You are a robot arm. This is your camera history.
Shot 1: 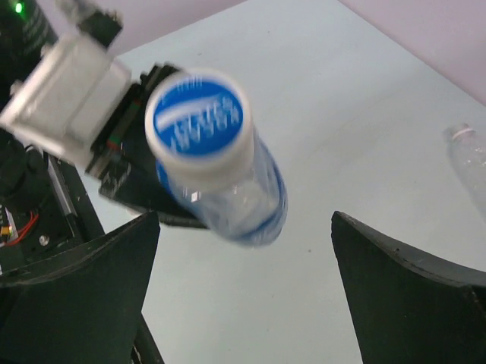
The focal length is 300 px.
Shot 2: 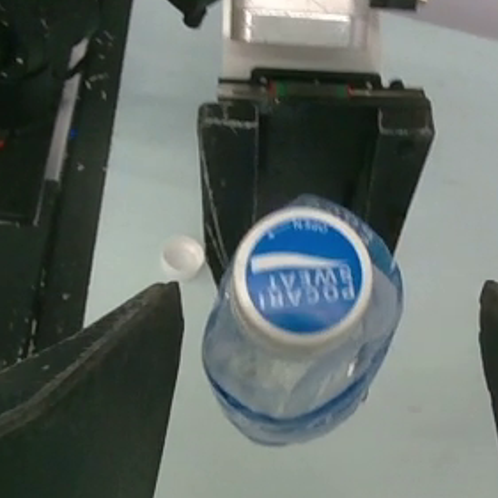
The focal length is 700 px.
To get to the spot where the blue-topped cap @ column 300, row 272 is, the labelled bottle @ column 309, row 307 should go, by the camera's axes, 0.2 cm left, 0.7 cm up and 0.0 cm forward.
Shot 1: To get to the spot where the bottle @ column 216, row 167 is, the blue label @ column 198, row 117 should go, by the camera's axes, 0.4 cm right, 1.3 cm down and 0.5 cm forward.
